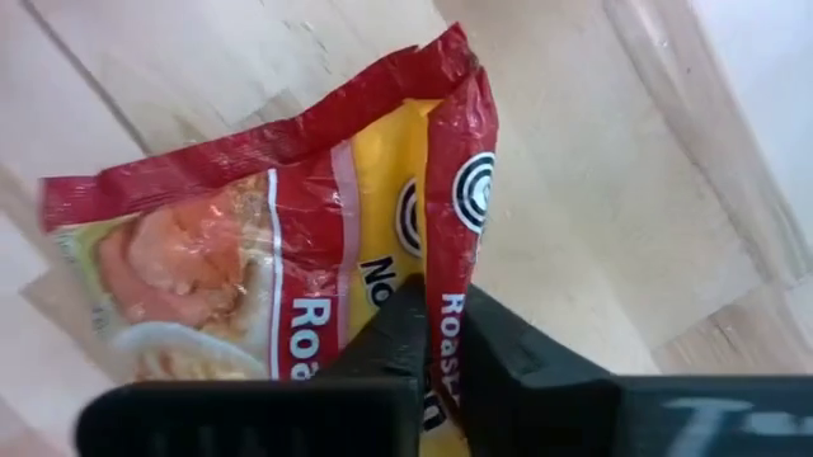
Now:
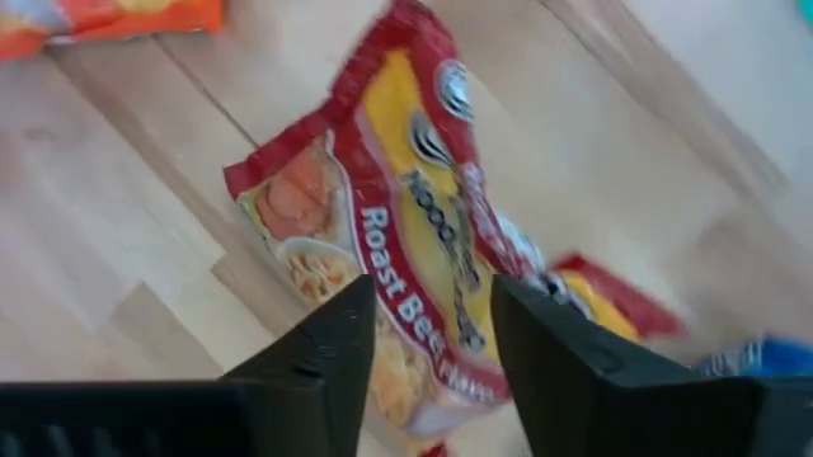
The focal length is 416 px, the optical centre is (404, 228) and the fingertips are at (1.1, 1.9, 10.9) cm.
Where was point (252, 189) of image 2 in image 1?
[94, 223]
